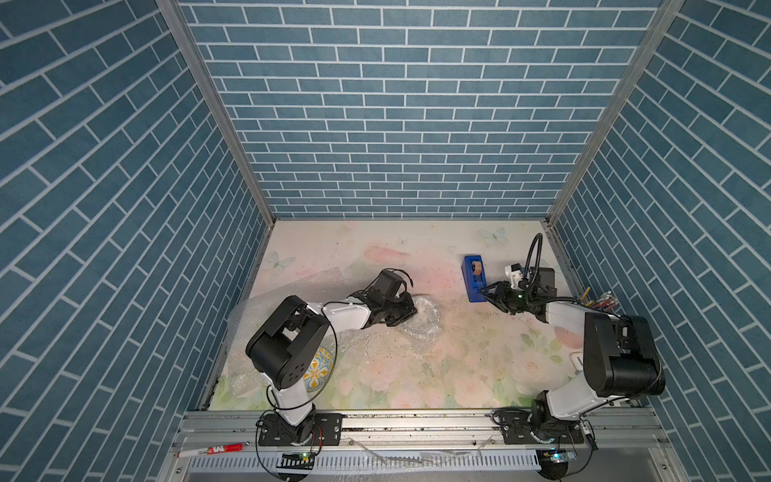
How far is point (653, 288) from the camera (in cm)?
78.0
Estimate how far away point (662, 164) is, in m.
0.747
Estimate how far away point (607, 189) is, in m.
0.944
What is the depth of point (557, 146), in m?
1.016
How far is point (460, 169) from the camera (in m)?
1.087
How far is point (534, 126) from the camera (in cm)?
96.2
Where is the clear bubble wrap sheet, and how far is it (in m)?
(241, 384), 0.824 m
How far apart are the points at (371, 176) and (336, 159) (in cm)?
14.2
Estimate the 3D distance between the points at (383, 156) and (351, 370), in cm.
70.8
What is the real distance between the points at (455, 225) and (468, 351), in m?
0.529
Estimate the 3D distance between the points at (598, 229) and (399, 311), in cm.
72.7
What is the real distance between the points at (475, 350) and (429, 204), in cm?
59.6
